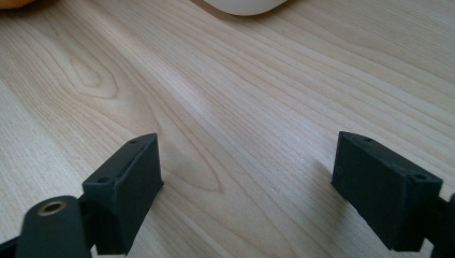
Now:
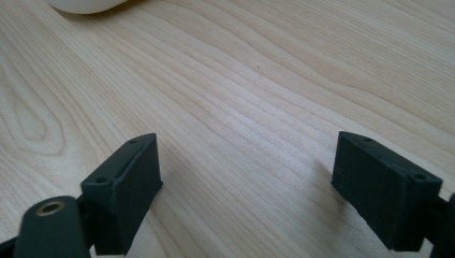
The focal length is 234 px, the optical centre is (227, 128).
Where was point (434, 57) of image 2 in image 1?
[442, 23]
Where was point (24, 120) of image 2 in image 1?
[80, 71]
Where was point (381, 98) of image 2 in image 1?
[394, 56]
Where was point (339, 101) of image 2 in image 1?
[357, 58]
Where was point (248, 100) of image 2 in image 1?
[276, 57]
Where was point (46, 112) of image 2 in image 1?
[99, 65]
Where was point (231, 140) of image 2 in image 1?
[263, 87]
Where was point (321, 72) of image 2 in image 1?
[339, 35]
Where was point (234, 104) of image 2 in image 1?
[264, 60]
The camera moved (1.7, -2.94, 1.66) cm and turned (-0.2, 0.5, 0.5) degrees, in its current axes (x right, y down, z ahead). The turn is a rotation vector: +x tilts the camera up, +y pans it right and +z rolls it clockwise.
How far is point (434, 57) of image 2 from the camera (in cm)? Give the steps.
Same point in image 1: (442, 23)
Lens distortion: small
Corrected for the turn = (442, 23) rotated by (0.2, -0.5, -0.5) degrees = (438, 21)
Parallax in y = 21 - 57 = -36 px
Pixels from centre = 21 - 128 = -107 px
Depth = (focal length * move down - pixels from centre * move ahead) / parallax = (234 * (-2.94) - (-107) * 1.66) / (-36) = (-687.96 - (-177.62)) / (-36) = -510.34 / (-36) = 14.2 cm
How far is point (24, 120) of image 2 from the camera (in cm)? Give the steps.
Same point in image 1: (80, 71)
Lens distortion: small
Corrected for the turn = (80, 71) rotated by (0.2, -0.5, -0.5) degrees = (77, 71)
Parallax in x = 77 - 24 = 53 px
Pixels from centre = 77 - 227 = -150 px
Depth = (focal length * move right - pixels from centre * move ahead) / parallax = (234 * 1.7 - (-150) * 1.66) / 53 = (397.8 - (-249)) / 53 = 646.8 / 53 = 12.2 cm
